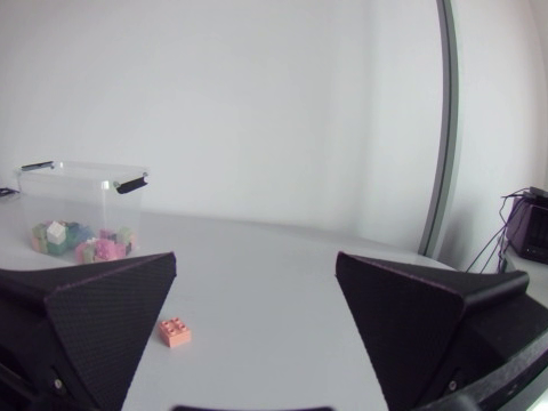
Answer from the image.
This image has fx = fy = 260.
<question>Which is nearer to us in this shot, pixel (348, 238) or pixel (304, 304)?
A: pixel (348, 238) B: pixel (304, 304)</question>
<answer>B</answer>
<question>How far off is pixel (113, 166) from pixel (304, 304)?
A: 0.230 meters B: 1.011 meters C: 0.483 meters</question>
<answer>C</answer>
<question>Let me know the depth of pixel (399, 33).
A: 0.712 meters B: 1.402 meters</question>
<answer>A</answer>
